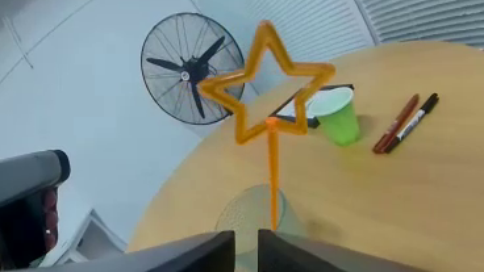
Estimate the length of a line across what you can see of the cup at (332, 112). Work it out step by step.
Real size ≈ 9.3 cm
Edges: (328, 90), (338, 145)
Apparent size = √((338 − 328)² + (145 − 90)²) = 56 px
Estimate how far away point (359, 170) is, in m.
0.26
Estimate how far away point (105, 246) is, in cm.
139.1
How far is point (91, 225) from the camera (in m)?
1.34
